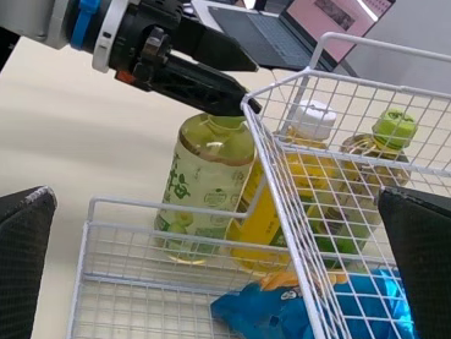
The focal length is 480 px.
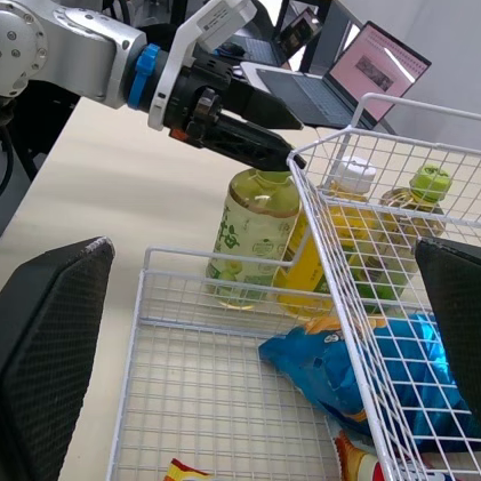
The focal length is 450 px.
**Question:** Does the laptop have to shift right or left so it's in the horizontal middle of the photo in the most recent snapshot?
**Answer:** left

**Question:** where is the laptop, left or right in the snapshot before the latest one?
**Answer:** right

